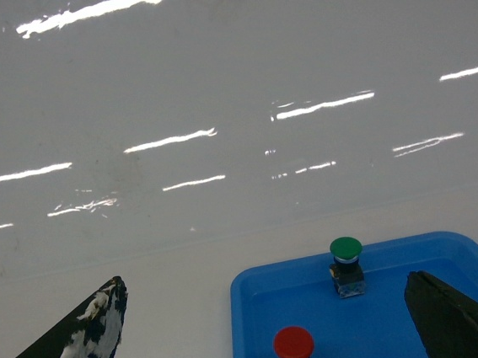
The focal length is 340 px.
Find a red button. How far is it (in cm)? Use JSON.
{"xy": [293, 341], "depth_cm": 31.9}
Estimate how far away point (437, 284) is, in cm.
9.1
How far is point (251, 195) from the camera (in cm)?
62.9
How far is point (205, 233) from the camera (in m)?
0.642
